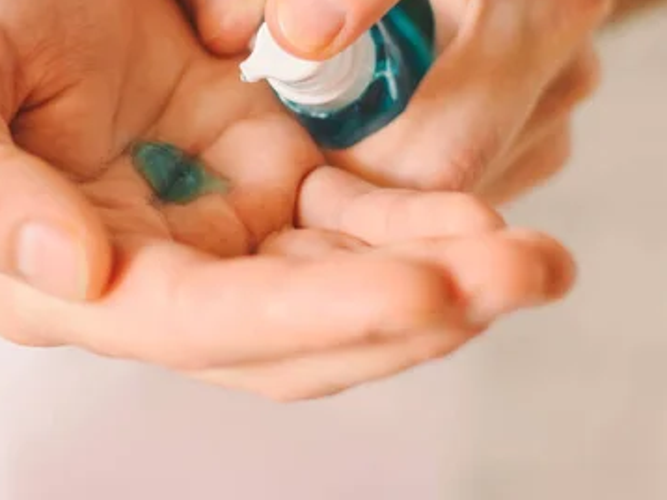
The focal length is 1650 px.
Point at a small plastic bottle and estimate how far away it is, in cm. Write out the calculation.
Position in the image: (353, 75)
Endpoints: (284, 101), (433, 43)
Apparent span = √((433 − 284)² + (101 − 43)²) = 160 px
True span ≈ 3.4 cm
Distance from the camera = focal length × true span / apparent span = 1650 × 3.4 / 160 = 35.1 cm
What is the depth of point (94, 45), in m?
0.337
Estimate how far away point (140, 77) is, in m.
0.352
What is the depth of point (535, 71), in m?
0.374
